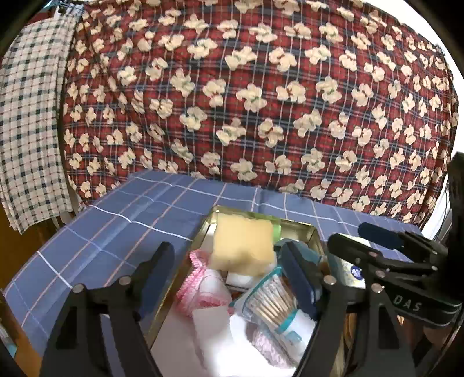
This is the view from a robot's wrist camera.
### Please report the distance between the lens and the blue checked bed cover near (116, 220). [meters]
0.305 m

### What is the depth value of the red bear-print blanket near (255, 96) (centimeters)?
37.7 cm

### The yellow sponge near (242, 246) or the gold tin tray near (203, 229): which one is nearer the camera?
the yellow sponge

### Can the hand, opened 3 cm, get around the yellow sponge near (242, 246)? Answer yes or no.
no

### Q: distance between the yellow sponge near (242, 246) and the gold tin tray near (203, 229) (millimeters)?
117 mm

